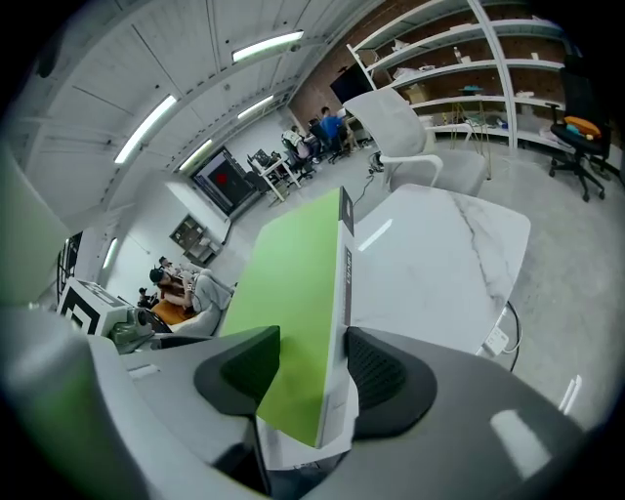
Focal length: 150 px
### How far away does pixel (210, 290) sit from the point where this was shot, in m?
1.343 m.

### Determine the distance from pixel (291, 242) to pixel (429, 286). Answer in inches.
12.6 in.

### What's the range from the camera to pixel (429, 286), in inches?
10.7 in.

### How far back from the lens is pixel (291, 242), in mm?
132 mm.

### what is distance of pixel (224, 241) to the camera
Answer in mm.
3785 mm.

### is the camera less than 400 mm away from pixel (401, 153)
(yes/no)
No.

